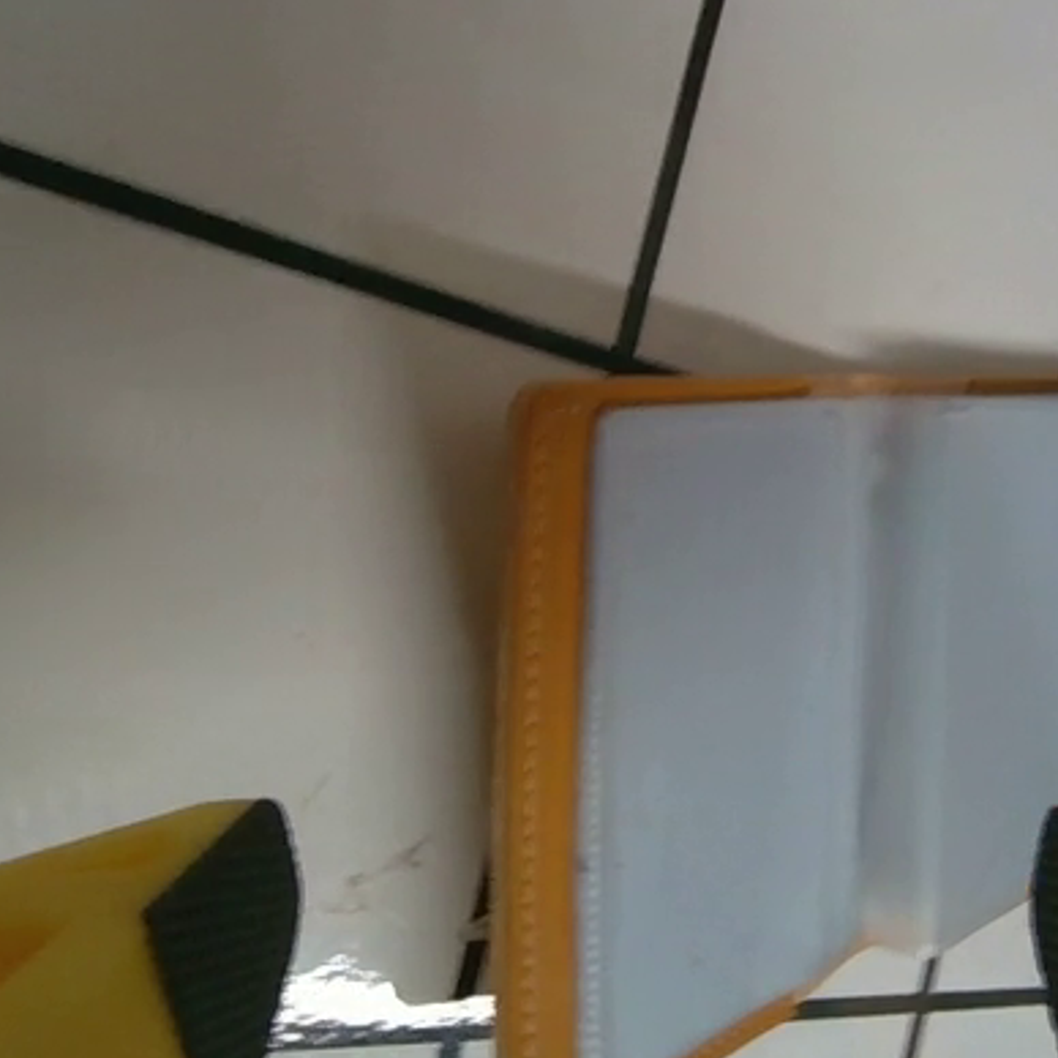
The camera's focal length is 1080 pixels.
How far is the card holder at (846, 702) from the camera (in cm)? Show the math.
True size ≈ 10.0 cm
Edge pixels: (822, 980), (828, 378)
Size in the image = √((828 − 822)² + (980 − 378)²) = 602 px
Depth = focal length × true size ÷ size in the image = 1080 × 10.0 ÷ 602 = 17.9 cm
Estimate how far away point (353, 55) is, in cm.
13.6
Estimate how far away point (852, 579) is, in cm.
17.8
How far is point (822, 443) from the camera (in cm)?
16.8
